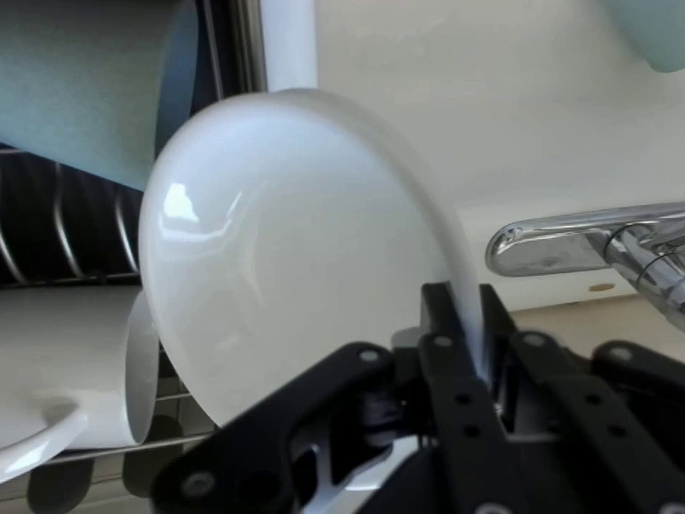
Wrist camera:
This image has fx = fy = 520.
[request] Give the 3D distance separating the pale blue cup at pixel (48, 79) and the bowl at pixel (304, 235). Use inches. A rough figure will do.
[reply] About 4 inches, straight-line.
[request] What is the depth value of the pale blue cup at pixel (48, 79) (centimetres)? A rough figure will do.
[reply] 20 centimetres from the camera.
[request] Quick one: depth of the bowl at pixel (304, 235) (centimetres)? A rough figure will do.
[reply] About 20 centimetres.
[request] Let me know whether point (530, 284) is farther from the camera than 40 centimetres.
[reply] Yes.
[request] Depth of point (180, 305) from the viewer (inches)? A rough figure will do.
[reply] It's 8 inches away.
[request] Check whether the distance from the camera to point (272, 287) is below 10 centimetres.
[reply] No.
